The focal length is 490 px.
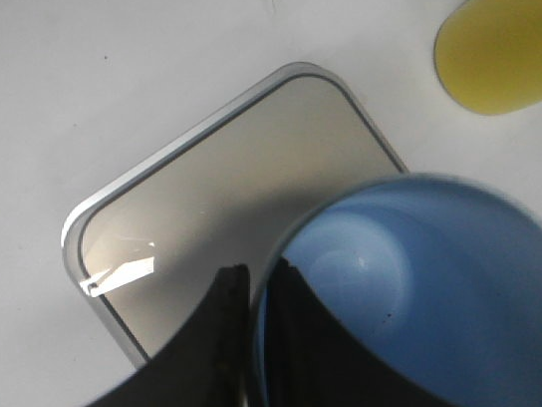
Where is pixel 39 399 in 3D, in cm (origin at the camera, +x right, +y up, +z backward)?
(-10.4, -8.7, -22.1)

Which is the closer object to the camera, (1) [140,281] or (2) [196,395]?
(2) [196,395]

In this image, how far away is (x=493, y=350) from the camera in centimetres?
16.0

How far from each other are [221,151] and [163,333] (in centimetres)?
7.7

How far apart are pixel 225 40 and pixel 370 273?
0.135 meters

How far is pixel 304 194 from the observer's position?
20.7 cm

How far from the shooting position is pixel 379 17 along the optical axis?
257 millimetres

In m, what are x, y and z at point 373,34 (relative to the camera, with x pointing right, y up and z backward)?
(0.053, 0.089, -0.256)

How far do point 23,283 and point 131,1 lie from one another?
0.471ft

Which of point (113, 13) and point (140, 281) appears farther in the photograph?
point (113, 13)

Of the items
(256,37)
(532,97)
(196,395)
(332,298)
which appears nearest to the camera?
(196,395)

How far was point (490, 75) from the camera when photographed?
220 mm

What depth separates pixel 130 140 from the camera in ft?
0.763

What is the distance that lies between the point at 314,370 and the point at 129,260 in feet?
0.452

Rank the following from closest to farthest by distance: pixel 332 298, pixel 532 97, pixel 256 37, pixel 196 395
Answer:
pixel 196 395 → pixel 332 298 → pixel 532 97 → pixel 256 37

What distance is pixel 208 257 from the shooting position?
0.659ft

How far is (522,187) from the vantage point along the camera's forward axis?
0.860ft

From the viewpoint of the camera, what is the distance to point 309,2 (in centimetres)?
25.2

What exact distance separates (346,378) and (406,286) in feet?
0.399

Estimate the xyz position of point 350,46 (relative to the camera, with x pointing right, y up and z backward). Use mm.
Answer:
(41, 81, -253)

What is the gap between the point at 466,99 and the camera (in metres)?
0.246

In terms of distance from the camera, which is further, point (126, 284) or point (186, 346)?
point (126, 284)

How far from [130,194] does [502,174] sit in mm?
189
